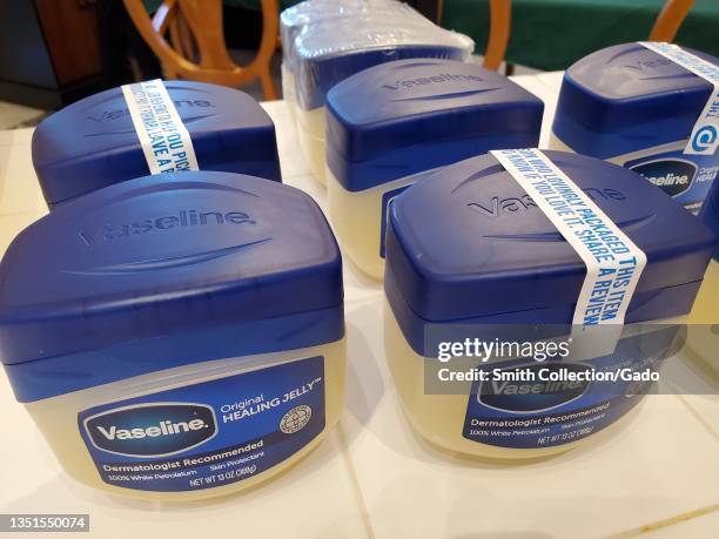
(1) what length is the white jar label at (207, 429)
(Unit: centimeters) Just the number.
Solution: 7.9
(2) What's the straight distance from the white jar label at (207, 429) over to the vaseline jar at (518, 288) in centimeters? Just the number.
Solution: 11.2
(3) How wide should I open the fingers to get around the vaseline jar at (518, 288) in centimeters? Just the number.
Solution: 11.3
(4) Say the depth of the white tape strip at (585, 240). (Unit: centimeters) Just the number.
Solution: 29.9
